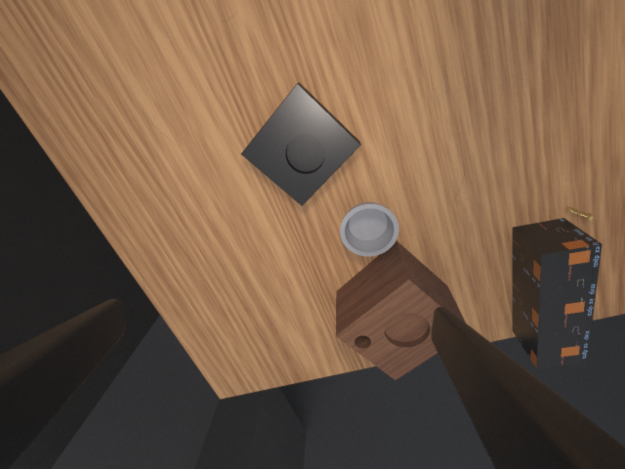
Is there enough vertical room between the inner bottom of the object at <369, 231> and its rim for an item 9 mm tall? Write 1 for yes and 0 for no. 1
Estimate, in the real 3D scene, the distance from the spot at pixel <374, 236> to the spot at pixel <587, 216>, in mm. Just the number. 197
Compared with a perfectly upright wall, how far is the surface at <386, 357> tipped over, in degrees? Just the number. 90
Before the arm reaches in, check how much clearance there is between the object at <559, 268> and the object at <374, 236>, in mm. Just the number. 112
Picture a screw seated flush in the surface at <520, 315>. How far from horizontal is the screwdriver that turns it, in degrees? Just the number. 0
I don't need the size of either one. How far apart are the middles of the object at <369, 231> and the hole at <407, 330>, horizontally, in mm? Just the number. 82
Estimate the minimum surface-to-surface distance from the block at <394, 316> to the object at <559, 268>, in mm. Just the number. 65
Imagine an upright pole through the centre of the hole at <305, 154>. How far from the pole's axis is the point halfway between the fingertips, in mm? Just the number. 13
